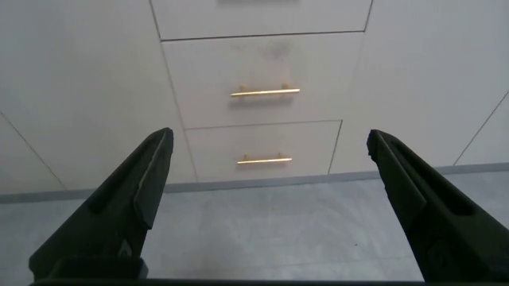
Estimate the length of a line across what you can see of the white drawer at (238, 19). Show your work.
Actual size ≈ 40.9 cm
Endpoints: (157, 19), (366, 19)
Apparent size = 366 - 157 = 209 px
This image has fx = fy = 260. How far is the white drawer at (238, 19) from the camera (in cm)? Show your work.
Distance = focal length · actual size / apparent size = 260 · 40.9 / 209 = 50.9 cm
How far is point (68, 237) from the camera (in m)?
0.068
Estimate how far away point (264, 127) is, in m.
0.698
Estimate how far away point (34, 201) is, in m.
0.850
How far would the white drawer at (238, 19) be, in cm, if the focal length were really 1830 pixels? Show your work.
Distance = focal length · actual size / apparent size = 1830 · 40.9 / 209 = 358.1 cm
